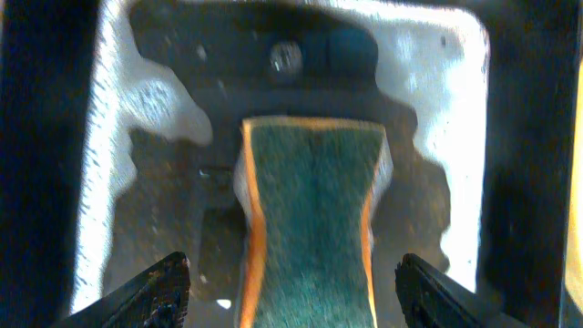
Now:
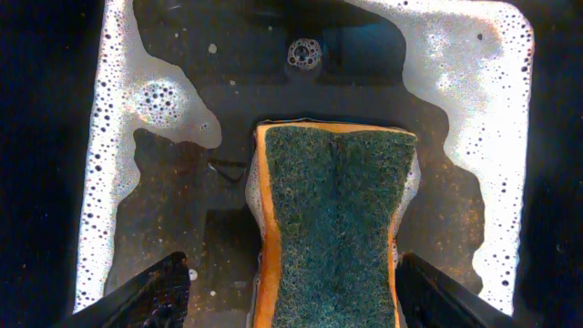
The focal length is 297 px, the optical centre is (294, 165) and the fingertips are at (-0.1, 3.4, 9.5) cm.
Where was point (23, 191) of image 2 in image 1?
[26, 183]
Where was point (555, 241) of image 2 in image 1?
[509, 223]
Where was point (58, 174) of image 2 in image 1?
[59, 169]
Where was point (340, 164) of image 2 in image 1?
[317, 155]
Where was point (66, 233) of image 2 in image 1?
[66, 224]
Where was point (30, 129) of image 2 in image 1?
[32, 125]
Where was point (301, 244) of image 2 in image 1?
[284, 226]
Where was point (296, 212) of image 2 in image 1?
[279, 198]
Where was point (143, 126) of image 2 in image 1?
[137, 123]
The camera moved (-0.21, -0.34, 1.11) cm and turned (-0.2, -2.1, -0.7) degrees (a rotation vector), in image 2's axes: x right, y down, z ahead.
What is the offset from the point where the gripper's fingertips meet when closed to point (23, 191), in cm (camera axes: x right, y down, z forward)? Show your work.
In image 1: (26, 183)
Lens distortion: small
Corrected for the turn = (26, 183) rotated by (0.2, 2.1, 0.7) degrees = (45, 178)
Shift in x = 45 - 23 = 22 px
Pixels from centre = 45 - 294 = -249 px
Depth = (focal length * move right - pixels from centre * move ahead) / shift = (297 * (-0.21) - (-249) * 1.11) / 22 = (-62.37 - (-276.39)) / 22 = 214.02 / 22 = 9.7 cm
Right of the camera = (x - centre x) * depth / focal length = (23 - 294) * 9.7 / 297 = -8.9 cm
Down from the camera = (y - centre y) * depth / focal length = (191 - 165) * 9.7 / 297 = 0.8 cm
From the fingertips = (right, down, depth) - fingertips = (-8.9, 0.8, 9.7) - (-0.1, 3.4, 9.5) = (-8.8, -2.6, 0.2) cm
Between the fingers? no
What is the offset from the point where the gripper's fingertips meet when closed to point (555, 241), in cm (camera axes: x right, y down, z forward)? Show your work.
In image 1: (509, 223)
Lens distortion: small
Corrected for the turn = (509, 223) rotated by (0.2, 2.1, 0.7) degrees = (525, 226)
Shift in x = 525 - 555 = -30 px
Pixels from centre = 525 - 294 = 231 px
Depth = (focal length * move right - pixels from centre * move ahead) / shift = (297 * (-0.21) - 231 * 1.11) / (-30) = (-62.37 - 256.41) / (-30) = -318.78 / (-30) = 10.6 cm
Right of the camera: about 9.5 cm
Down from the camera: about 2.8 cm
From the fingertips = (right, down, depth) - fingertips = (9.5, 2.8, 10.6) - (-0.1, 3.4, 9.5) = (9.6, -0.6, 1.1) cm
Between the fingers? no
